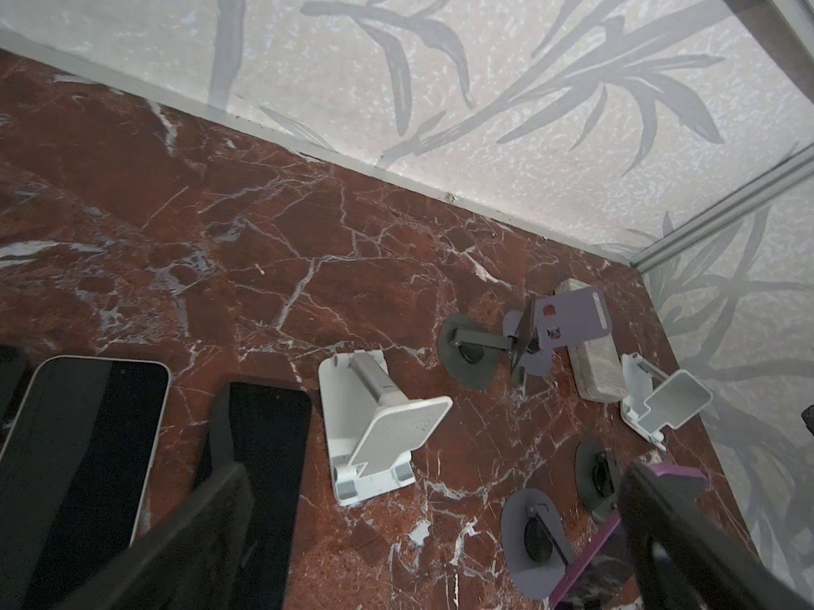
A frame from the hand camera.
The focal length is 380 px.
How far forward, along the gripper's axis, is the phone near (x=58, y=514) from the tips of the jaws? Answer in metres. Looks like 0.07 metres.
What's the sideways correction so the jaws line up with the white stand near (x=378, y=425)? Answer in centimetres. Something like 4 centimetres left.
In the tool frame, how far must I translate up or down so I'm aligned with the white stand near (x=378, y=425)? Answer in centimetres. Move the gripper 11 centimetres down.
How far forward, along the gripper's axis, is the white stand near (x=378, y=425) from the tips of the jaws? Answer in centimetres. Still 12 centimetres.
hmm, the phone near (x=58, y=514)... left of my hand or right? It's left for the phone near (x=58, y=514).
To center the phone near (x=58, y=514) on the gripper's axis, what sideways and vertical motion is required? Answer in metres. The gripper should go 0.21 metres left and 0.12 metres down.
